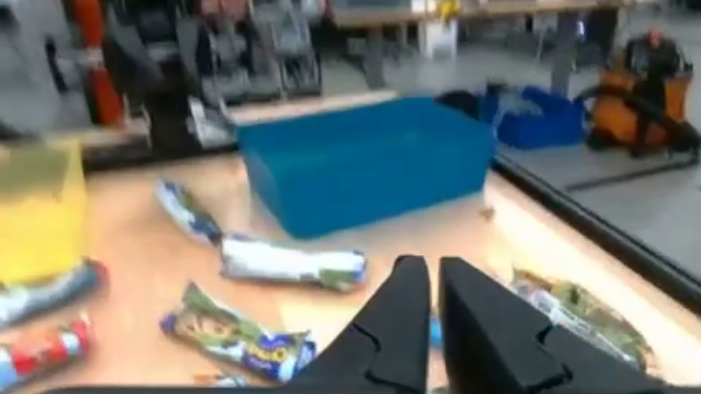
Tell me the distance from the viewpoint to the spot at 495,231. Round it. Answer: 53 cm.
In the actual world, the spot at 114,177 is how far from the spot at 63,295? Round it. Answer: 26 cm.
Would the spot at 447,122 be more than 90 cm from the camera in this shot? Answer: No.
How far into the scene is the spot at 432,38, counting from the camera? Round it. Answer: 377 cm.
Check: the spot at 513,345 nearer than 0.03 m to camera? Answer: No.
